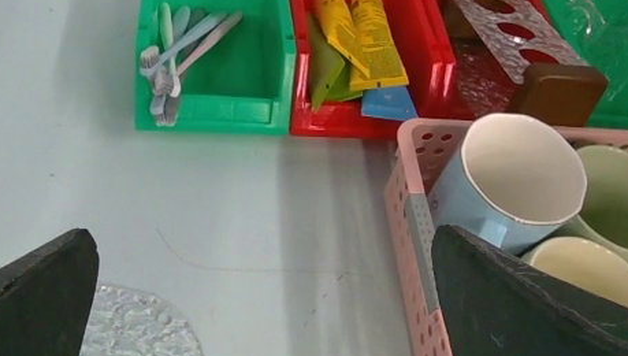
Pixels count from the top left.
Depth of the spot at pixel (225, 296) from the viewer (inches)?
About 16.3 in.
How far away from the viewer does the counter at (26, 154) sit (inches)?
The depth is 17.4 in.
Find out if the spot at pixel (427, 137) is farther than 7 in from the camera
Yep
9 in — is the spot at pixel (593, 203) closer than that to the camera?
Nope
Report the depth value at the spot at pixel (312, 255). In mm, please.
Looks like 446 mm.
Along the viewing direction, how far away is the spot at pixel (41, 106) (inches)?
Its depth is about 18.5 in.
